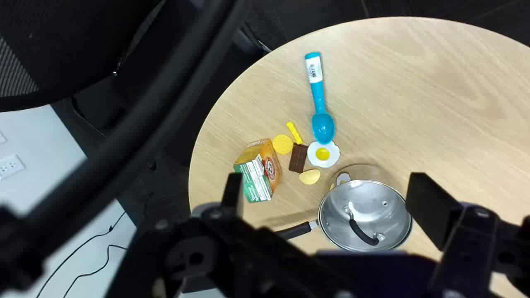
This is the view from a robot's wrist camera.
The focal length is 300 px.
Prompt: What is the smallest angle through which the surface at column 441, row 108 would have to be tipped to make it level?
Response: roughly 0 degrees

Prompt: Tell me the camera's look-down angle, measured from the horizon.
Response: roughly 62 degrees

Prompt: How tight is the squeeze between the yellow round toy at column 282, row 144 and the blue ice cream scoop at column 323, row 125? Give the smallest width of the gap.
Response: roughly 2.3 in

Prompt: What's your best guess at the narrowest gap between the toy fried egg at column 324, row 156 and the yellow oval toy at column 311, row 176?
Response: roughly 0.5 in

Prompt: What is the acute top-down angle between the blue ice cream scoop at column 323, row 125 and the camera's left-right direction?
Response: roughly 81 degrees

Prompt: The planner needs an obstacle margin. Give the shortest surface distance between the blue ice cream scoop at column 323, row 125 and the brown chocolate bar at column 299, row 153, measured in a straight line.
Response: roughly 1.6 in

